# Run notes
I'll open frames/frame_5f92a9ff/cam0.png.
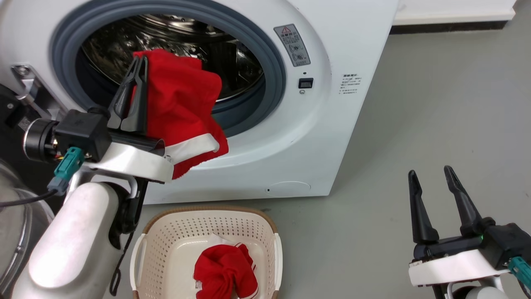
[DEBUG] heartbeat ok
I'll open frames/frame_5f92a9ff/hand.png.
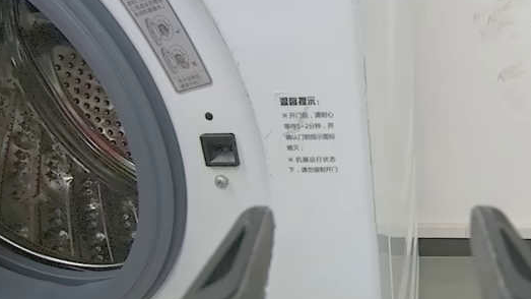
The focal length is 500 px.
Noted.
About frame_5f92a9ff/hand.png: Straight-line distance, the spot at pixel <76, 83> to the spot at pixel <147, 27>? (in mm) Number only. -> 539
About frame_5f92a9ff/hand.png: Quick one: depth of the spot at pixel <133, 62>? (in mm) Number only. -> 329
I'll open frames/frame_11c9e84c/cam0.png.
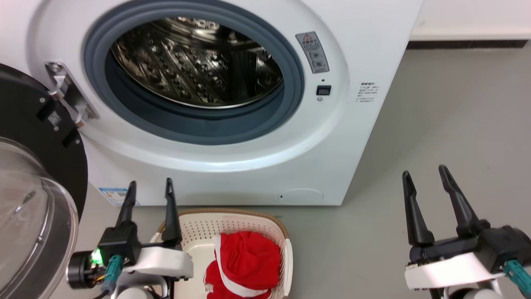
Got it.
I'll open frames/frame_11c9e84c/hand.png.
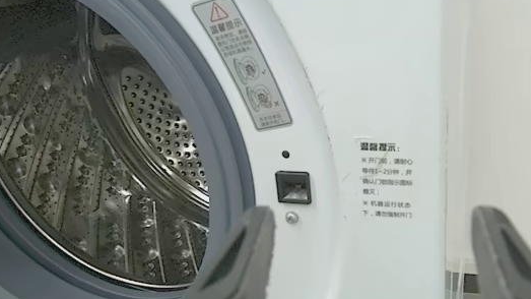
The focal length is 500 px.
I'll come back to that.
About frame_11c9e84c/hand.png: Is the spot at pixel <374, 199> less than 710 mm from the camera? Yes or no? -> yes
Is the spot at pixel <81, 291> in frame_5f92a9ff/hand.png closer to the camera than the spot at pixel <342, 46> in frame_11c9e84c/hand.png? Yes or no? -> no
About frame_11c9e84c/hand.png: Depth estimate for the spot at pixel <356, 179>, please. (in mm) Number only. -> 286
